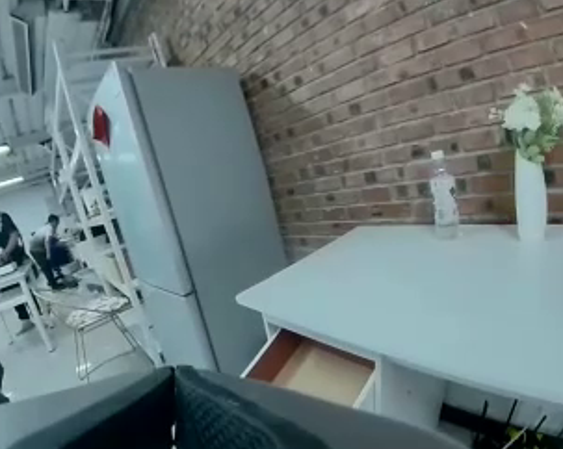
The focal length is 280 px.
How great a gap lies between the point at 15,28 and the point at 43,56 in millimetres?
423

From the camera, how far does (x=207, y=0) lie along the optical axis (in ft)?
3.582

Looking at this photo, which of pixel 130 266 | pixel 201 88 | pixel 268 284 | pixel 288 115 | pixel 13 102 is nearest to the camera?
pixel 268 284

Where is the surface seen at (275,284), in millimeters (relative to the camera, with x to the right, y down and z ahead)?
(-10, 145, 687)

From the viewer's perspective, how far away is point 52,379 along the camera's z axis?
132.2 centimetres

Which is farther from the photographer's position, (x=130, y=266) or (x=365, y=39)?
(x=130, y=266)

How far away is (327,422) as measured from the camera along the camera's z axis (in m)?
0.076

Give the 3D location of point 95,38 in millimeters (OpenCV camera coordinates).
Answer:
(-1324, -1515, 1622)

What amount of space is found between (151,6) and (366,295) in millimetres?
1893

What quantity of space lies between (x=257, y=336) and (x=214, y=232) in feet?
1.544

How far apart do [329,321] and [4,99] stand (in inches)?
137.61

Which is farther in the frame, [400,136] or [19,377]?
[19,377]

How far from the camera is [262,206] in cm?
113.8

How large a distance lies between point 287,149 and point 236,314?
66.8cm

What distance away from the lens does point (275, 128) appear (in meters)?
1.132

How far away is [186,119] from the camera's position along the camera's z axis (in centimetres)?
89.0

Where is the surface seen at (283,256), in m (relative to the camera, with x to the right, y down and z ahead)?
(0.010, 0.137, 1.219)

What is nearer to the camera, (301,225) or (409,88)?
(409,88)

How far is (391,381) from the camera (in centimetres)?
50.1

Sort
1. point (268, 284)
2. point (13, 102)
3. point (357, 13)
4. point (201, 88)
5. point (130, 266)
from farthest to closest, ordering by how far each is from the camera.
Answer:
1. point (13, 102)
2. point (130, 266)
3. point (201, 88)
4. point (357, 13)
5. point (268, 284)

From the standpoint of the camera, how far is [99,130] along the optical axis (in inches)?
33.27

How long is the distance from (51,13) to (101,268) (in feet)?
5.987

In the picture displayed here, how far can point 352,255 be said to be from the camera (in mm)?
780
